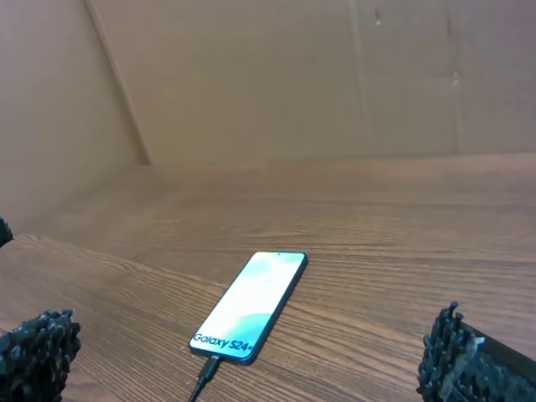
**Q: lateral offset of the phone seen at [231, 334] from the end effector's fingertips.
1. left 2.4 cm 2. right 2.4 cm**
1

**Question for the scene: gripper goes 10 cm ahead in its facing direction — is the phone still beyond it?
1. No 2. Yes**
2

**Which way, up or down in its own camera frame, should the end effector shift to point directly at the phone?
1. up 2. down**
2

